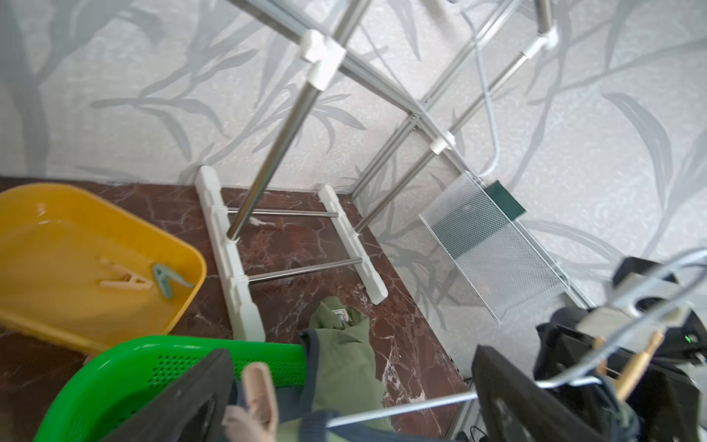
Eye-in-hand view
Which horizontal side of the grey-green loose clip near (169, 277) does the robot's hand occupy in the photo? Answer: right
Determine whether a 0.36 m forward translation of the gripper moves the fingertips beyond the point level with the pale loose pin near (123, 279). Answer: yes
Is the pale loose pin near (123, 279) to the left or right of the gripper in the image? Answer: left
